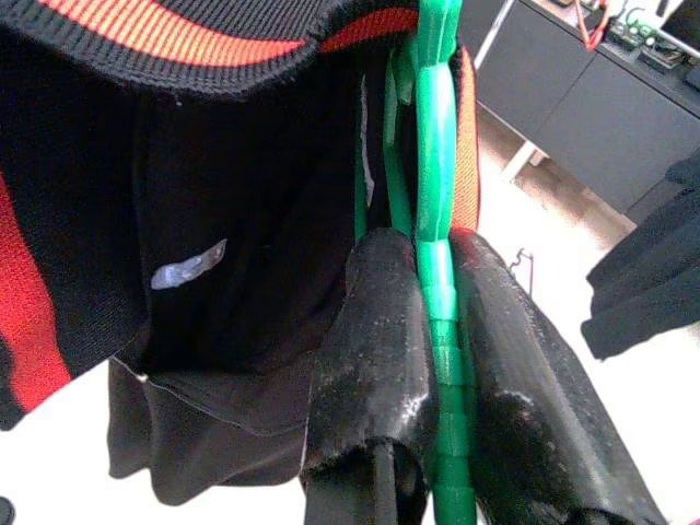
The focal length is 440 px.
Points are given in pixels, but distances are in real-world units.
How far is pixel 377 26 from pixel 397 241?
0.127 feet

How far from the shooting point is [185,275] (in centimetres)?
18.5

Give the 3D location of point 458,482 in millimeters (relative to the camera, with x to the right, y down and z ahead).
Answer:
(16, 32, 63)

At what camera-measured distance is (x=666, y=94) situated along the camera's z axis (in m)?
1.014

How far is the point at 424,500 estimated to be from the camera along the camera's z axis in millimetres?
55

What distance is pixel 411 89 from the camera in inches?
3.30

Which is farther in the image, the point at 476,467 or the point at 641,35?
the point at 641,35

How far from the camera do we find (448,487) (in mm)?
62

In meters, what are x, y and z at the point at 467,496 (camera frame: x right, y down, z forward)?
(0.017, 0.034, 0.062)

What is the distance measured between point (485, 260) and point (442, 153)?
0.020 meters

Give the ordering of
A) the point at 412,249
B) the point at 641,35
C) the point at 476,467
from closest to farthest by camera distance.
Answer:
the point at 476,467, the point at 412,249, the point at 641,35

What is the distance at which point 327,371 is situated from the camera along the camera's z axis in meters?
0.061

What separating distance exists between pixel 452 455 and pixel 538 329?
22 mm

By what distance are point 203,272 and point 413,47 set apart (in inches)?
5.80

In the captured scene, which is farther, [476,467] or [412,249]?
[412,249]

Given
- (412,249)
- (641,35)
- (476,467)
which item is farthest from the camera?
(641,35)

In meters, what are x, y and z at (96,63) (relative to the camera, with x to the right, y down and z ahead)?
(-0.038, -0.030, 0.066)

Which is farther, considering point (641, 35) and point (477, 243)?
point (641, 35)

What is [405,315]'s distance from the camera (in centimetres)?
6.3

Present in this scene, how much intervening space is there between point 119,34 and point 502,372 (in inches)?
3.02

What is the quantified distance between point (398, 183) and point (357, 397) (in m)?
0.056

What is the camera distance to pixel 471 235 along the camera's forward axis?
84 mm

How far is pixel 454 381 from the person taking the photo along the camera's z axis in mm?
66
